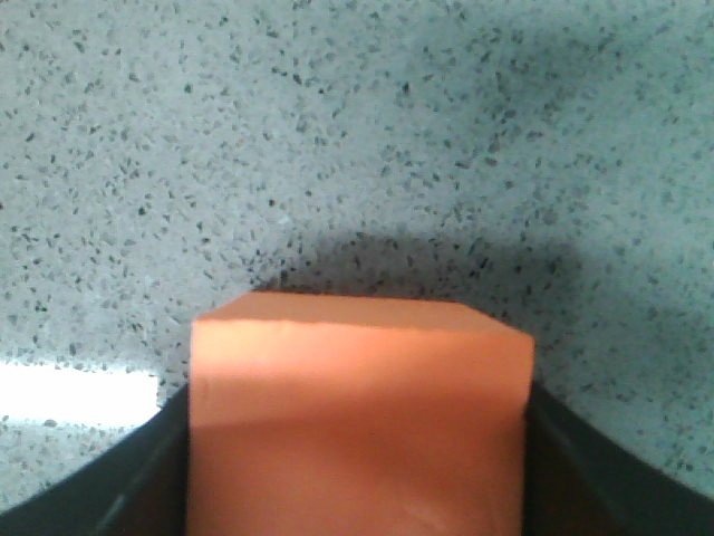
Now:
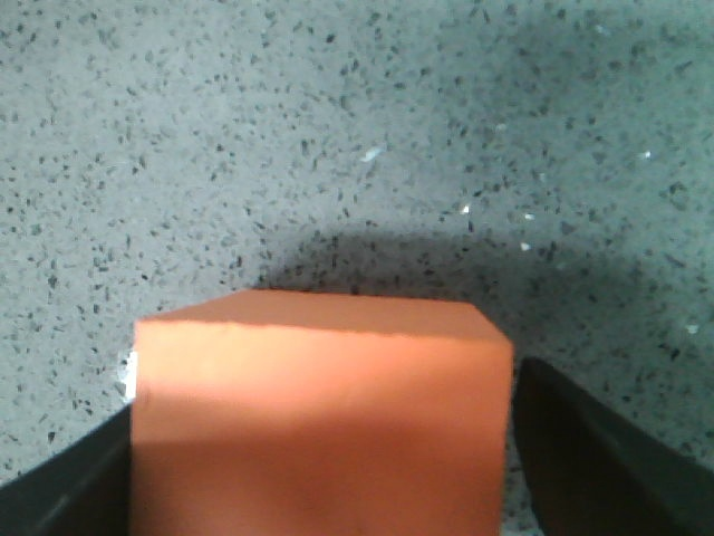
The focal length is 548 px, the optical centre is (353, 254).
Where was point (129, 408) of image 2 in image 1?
on the gripper
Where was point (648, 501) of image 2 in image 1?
on the gripper
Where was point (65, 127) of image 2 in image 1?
out of view
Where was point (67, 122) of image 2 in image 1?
out of view
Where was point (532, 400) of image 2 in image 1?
on the gripper
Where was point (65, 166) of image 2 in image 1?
out of view
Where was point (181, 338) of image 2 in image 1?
moved
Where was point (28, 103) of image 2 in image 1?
out of view
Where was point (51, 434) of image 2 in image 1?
out of view
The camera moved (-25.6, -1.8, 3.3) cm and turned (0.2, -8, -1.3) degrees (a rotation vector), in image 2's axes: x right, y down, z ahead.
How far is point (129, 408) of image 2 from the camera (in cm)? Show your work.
Same point in image 1: it moves with the camera, so can't triangulate
Depth by eye ~ 9.4 cm
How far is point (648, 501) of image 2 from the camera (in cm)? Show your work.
Same point in image 1: it moves with the camera, so can't triangulate
Depth by eye ~ 6.8 cm
